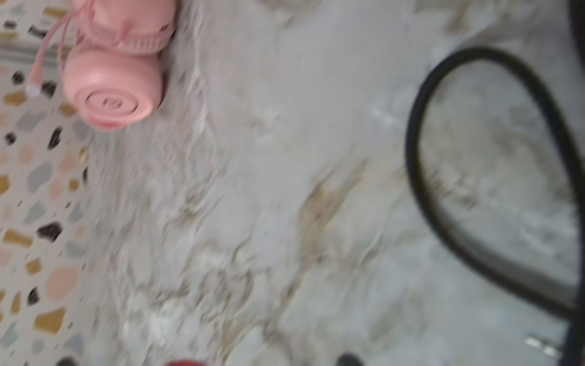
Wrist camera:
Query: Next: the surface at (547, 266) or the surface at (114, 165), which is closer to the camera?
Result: the surface at (547, 266)
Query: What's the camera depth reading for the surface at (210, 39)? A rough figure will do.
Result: 0.33 metres
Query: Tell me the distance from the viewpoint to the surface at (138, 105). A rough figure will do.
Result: 0.39 metres
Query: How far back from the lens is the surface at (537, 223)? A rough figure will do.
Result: 0.15 metres
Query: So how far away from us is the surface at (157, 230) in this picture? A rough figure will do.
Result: 0.41 metres
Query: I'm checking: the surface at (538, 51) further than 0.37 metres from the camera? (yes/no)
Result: no
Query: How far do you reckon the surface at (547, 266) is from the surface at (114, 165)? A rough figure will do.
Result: 0.53 metres
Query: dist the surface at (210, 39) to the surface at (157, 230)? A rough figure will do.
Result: 0.19 metres
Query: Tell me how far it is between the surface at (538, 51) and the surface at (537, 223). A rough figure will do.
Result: 0.05 metres
